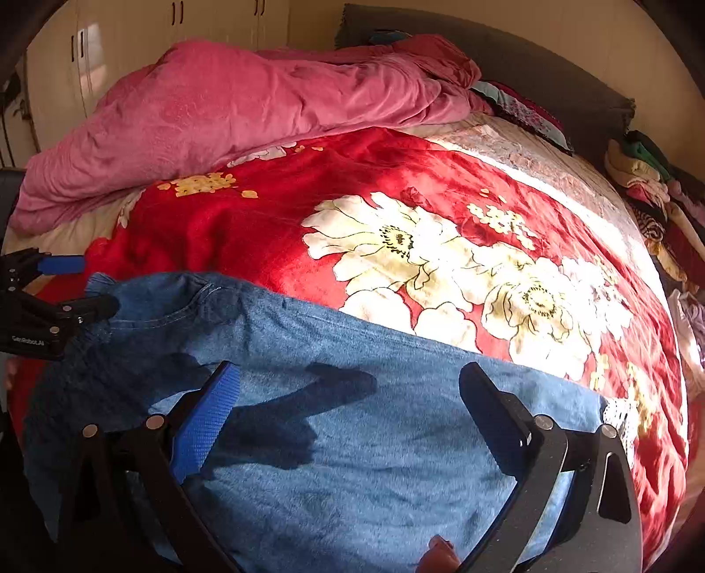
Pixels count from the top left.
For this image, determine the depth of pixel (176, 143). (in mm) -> approximately 265 mm
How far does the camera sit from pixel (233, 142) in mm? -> approximately 322 mm
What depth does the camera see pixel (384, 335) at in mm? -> approximately 167 mm
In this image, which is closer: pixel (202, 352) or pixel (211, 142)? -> pixel (202, 352)
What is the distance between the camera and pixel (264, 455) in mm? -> approximately 119 mm
